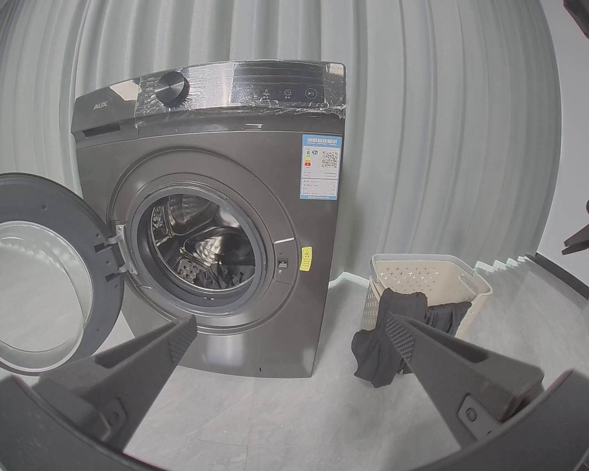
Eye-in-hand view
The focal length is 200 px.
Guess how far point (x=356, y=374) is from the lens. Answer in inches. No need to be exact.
21 in
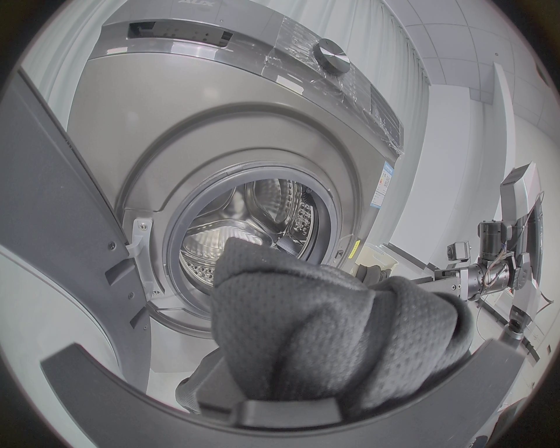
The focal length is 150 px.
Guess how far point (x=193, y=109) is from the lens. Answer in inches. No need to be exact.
5 in
